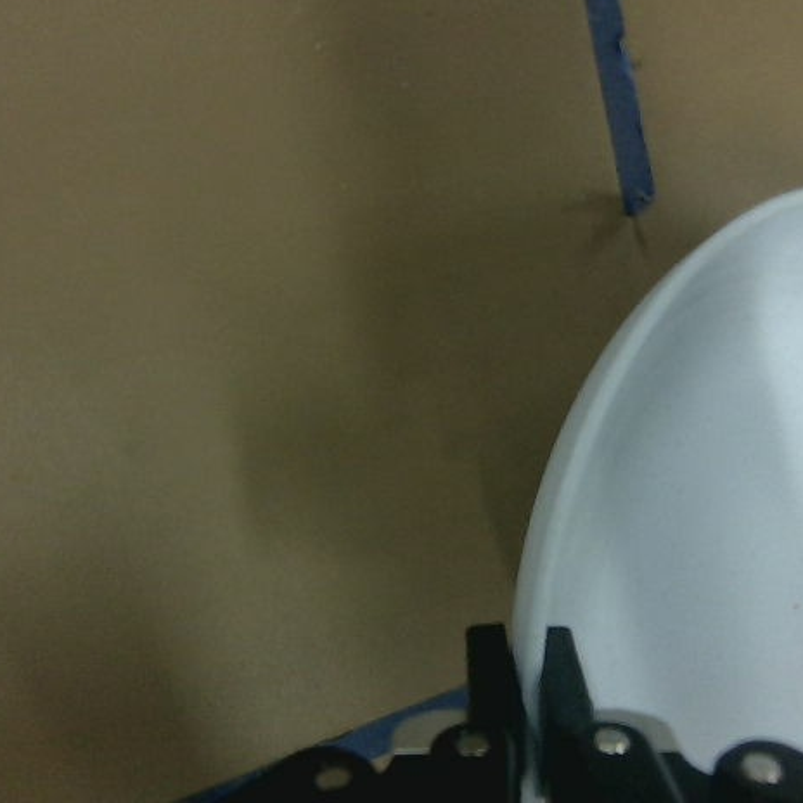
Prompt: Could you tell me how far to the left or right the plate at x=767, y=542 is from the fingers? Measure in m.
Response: right 0.073

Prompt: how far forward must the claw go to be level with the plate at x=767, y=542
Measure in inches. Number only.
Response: 2.4

